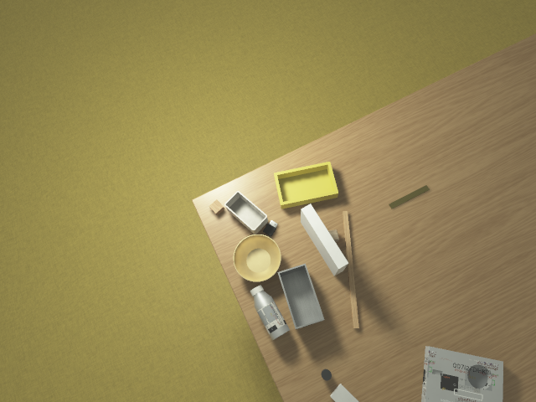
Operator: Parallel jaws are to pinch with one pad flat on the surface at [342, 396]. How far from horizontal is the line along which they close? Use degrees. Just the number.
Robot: 90
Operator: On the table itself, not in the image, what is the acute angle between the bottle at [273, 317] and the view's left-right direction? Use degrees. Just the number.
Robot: 60
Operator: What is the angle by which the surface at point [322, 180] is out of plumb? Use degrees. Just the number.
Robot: 90
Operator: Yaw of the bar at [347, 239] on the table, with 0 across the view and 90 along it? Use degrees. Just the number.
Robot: 88
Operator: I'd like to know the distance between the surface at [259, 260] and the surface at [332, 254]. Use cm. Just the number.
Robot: 19.9
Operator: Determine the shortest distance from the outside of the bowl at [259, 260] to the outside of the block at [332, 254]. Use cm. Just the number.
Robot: 8.1
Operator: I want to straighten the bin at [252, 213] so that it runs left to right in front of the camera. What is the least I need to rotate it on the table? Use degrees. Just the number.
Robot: 42
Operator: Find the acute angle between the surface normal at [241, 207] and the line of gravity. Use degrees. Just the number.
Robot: 0
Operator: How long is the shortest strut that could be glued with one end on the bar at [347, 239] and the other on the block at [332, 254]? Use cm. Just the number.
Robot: 1.1
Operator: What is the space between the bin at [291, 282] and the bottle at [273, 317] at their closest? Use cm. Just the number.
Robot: 1.2
